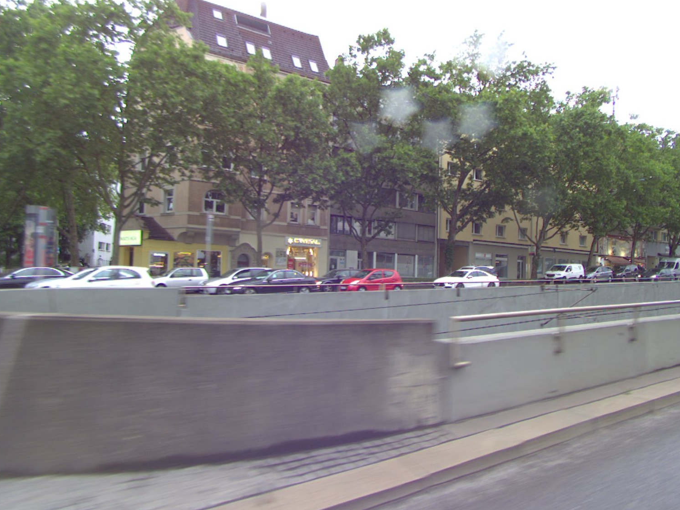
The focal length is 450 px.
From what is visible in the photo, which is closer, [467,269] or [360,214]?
[467,269]

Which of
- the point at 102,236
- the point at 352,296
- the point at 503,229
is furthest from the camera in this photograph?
the point at 102,236

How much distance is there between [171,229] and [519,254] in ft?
131

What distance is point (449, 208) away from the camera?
40.0m

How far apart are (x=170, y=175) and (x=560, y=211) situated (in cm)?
3648

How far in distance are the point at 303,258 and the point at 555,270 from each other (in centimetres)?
2395

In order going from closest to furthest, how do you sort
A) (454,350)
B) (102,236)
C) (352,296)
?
(352,296) < (454,350) < (102,236)

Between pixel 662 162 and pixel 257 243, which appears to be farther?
pixel 662 162

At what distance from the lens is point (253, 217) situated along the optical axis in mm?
36780

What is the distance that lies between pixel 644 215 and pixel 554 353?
54.2 metres

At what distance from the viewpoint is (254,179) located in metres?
30.1

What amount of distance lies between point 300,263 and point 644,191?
3815cm

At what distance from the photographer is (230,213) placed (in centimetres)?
3483

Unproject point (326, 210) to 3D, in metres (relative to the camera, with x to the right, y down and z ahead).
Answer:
(-1.23, -3.91, 40.46)

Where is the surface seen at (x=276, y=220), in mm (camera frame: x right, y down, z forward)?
(-5445, -2813, 37820)

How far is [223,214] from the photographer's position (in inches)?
1363

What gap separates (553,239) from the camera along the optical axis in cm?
5648

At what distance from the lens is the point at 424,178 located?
124ft

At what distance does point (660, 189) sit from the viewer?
5102 centimetres

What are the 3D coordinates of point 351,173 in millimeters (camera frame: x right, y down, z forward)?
(712, -4927, 28269)

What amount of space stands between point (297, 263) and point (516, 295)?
76.0 ft

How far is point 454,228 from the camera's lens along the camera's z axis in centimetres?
4008
